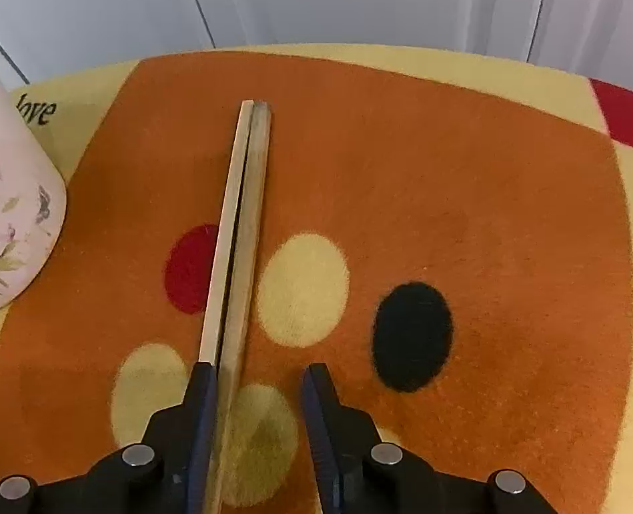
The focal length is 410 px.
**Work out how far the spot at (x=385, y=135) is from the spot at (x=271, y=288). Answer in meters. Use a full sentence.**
The distance separating the spot at (x=385, y=135) and the spot at (x=271, y=288) is roughly 0.081 metres.

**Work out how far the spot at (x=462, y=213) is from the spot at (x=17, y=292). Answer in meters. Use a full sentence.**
The distance separating the spot at (x=462, y=213) and the spot at (x=17, y=292) is roughly 0.193 metres.

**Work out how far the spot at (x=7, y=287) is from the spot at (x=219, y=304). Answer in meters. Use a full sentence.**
The distance separating the spot at (x=7, y=287) and the spot at (x=219, y=304) is roughly 0.102 metres.

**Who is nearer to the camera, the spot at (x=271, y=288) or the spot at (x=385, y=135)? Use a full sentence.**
Of the spot at (x=385, y=135) and the spot at (x=271, y=288), the one nearer the lens is the spot at (x=271, y=288).

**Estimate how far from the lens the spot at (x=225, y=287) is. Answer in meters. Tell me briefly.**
The spot at (x=225, y=287) is at a depth of 0.138 metres.

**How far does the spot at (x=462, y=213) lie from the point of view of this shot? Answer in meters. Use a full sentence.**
The distance from the camera to the spot at (x=462, y=213) is 0.148 metres.

